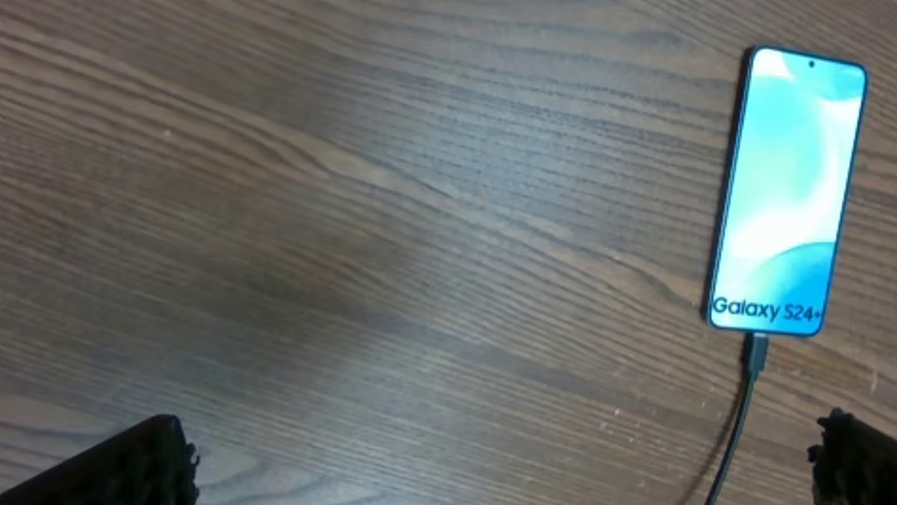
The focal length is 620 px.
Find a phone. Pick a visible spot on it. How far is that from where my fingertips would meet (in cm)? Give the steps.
Where the fingertips would meet: at (481, 453), depth ≈ 9.5 cm
Phone: at (803, 89), depth ≈ 33.7 cm
Forward = object depth - fingertip depth = 33.7 - 9.5 = 24.2 cm
Right of the fingertips ≈ 17.5 cm
Down from the fingertips ≈ -11.4 cm
Total distance = √(forward² + right² + down²) = √(24.2² + 17.5² + (-11.4)²) = 32.0 cm
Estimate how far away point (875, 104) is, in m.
0.357
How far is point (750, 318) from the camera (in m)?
0.347
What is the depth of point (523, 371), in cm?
33.2
